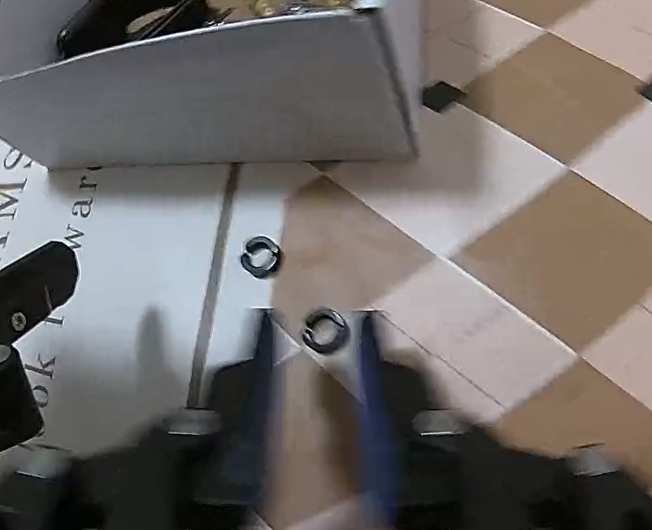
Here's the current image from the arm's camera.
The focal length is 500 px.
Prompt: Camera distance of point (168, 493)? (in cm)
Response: 6.9 cm

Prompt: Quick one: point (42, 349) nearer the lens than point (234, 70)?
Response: No

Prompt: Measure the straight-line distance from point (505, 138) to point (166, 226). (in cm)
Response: 12.8 cm

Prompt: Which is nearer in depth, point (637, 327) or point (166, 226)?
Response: Point (637, 327)

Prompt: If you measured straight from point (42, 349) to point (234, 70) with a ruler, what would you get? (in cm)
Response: 14.3 cm

